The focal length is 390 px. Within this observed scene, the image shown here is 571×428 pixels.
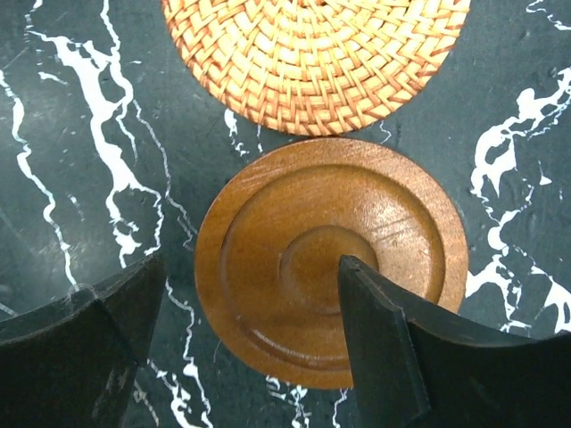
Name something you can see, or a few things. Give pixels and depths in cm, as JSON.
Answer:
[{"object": "woven coaster", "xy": [316, 53], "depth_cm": 13.9}]

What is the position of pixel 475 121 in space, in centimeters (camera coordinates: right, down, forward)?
(7.2, -3.5, 15.0)

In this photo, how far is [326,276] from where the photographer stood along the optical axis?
0.529 feet

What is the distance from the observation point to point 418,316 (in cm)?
8.6

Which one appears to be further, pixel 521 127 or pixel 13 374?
pixel 521 127

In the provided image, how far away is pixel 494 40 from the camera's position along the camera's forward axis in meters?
0.14

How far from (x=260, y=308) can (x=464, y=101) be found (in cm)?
11.4

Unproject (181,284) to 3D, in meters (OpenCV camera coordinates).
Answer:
(-0.047, 0.032, 0.171)

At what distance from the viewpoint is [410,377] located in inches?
3.06

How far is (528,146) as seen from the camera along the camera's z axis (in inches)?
5.99

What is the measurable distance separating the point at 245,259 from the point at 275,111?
5.9 centimetres

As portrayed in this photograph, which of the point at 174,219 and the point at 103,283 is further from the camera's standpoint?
the point at 174,219

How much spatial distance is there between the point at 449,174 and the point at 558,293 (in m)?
0.07

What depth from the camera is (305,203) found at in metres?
0.15

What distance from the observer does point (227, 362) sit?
18.2 cm

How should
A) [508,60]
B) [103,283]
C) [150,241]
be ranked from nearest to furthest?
[103,283] < [508,60] < [150,241]

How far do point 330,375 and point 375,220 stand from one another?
0.07 meters

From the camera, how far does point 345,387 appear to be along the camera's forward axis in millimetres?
174
